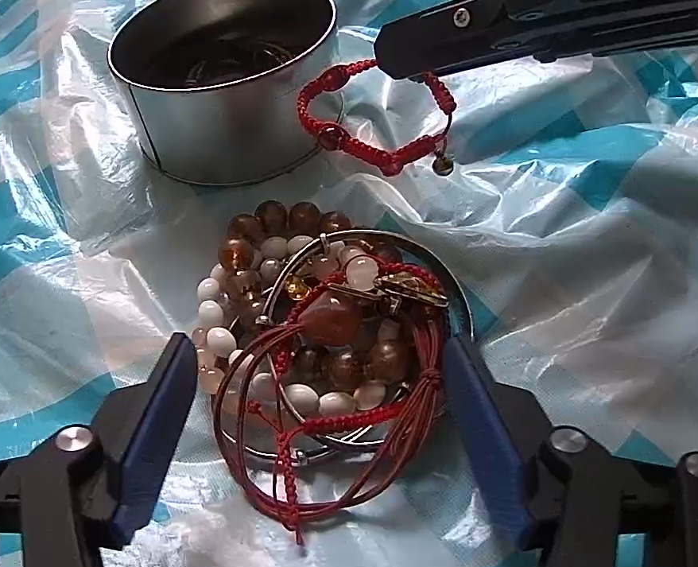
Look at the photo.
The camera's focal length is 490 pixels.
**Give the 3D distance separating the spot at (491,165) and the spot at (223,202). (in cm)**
10.6cm

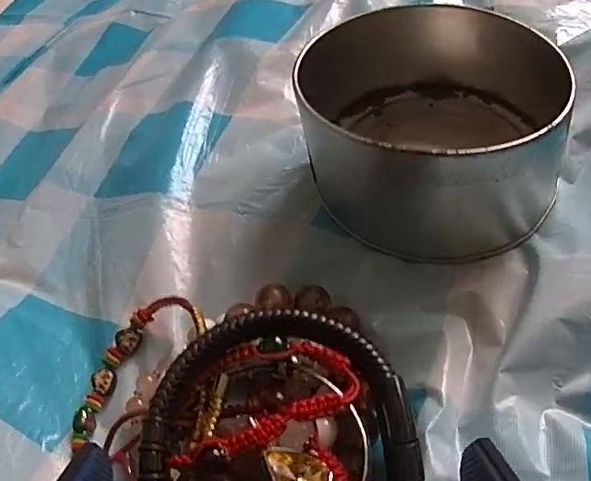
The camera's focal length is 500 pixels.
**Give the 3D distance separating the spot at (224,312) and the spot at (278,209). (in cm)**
4.8cm

